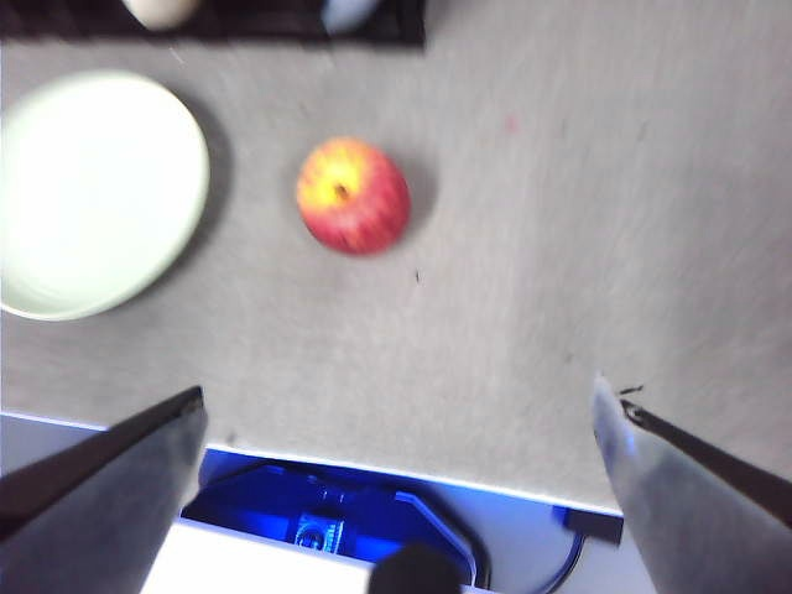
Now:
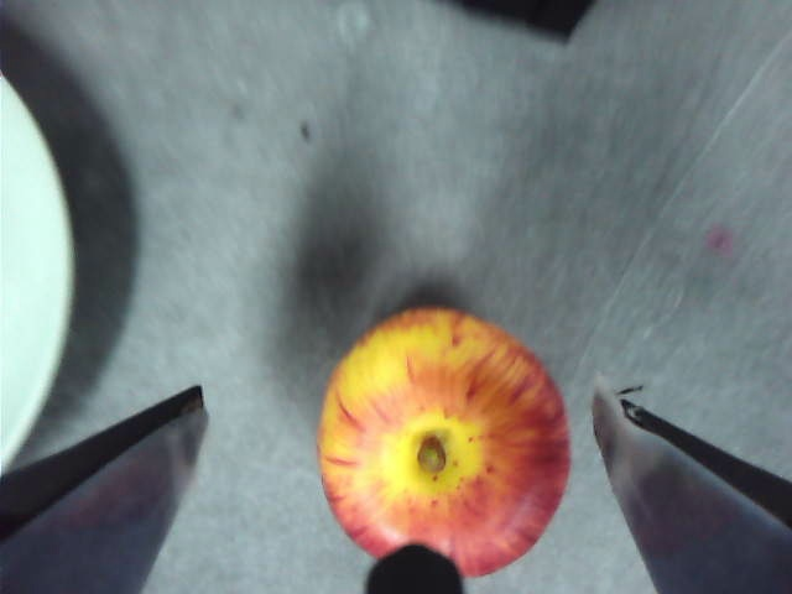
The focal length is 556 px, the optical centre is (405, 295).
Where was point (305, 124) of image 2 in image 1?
[304, 110]
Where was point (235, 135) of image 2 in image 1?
[274, 120]
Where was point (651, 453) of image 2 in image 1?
on the gripper
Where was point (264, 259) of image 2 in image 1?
[287, 168]
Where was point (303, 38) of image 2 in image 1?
[303, 76]
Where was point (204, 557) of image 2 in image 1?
[262, 301]
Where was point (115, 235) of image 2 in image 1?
[223, 168]
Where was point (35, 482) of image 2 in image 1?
on the gripper
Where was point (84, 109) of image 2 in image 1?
[210, 120]
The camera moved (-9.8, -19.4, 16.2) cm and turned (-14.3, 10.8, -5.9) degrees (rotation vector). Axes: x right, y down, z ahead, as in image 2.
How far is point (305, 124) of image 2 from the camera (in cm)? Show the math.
In image 1: (304, 110)
Lens distortion: small
With the camera's turn undone = (304, 110) rotated by (14.3, -10.8, 5.9) degrees = (200, -97)
Shift in y = -97 − 124 = -221 px
Pixels from centre = -97 − 295 = -392 px
Depth = (focal length × move down − pixels from centre × move ahead) ÷ shift = (556 × (-19.4) − (-392) × 16.2) ÷ (-221) = (-10786.4 − (-6350.4)) ÷ (-221) = -4436 ÷ (-221) = 20.1 cm
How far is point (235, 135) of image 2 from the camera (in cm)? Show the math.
In image 1: (274, 120)
Lens distortion: small
With the camera's turn undone = (274, 120) rotated by (14.3, -10.8, 5.9) degrees = (162, -91)
Shift in y = -91 − 135 = -226 px
Pixels from centre = -91 − 295 = -386 px
Depth = (focal length × move down − pixels from centre × move ahead) ÷ shift = (556 × (-19.4) − (-386) × 16.2) ÷ (-226) = (-10786.4 − (-6253.2)) ÷ (-226) = -4533.2 ÷ (-226) = 20.1 cm
